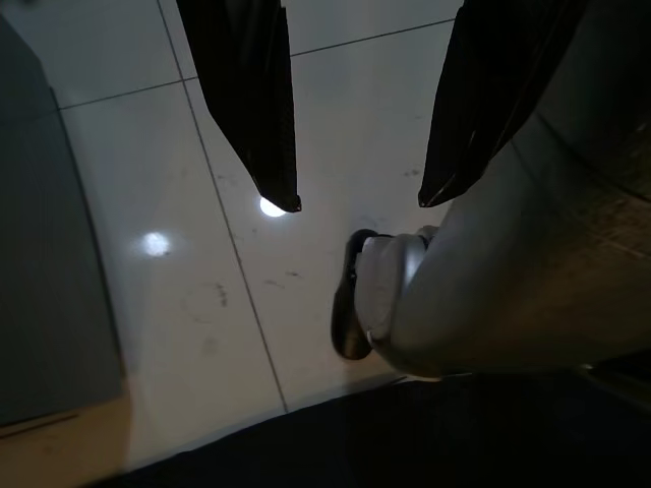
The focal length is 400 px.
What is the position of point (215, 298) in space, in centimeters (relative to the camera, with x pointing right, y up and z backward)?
(-16.5, -7.1, -60.1)

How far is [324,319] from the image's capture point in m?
0.616

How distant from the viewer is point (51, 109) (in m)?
0.564

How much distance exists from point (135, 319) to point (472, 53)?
0.588m

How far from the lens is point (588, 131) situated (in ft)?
0.315

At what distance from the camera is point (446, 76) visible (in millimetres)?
92

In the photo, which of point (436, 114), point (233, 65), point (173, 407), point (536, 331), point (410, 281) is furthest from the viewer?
point (173, 407)

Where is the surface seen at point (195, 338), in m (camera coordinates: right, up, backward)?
(-0.190, -0.127, -0.588)

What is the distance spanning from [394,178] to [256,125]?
23.54 inches

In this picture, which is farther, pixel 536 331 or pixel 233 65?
pixel 536 331

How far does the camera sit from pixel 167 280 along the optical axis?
1.911 feet

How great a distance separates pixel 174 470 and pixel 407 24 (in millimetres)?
763

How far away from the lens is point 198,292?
59.8 cm

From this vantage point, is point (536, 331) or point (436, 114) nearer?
point (436, 114)

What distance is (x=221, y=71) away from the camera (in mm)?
71

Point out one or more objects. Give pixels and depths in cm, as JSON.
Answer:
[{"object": "white floor", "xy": [204, 264], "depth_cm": 60.2}]

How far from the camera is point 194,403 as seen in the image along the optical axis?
0.571 metres

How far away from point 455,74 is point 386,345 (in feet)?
0.721
